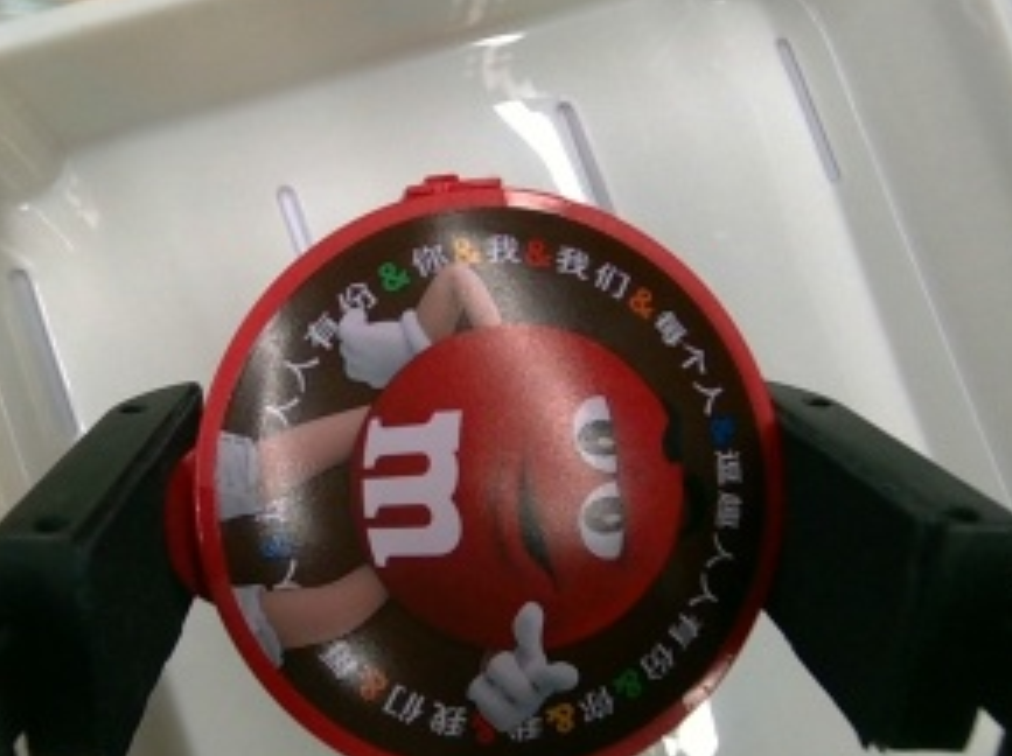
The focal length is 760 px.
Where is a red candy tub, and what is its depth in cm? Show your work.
Pixel: (484, 561)
Edge pixels: (279, 280), (700, 701)
Size in pixels = sqrt((700 - 279)**2 + (701 - 280)**2) = 595 px
Physical size ~ 6.1 cm
Distance from the camera = focal length * physical size / size in pixels = 760 * 6.1 / 595 = 7.8 cm
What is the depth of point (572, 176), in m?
0.168
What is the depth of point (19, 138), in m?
0.137
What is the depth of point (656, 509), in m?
0.079
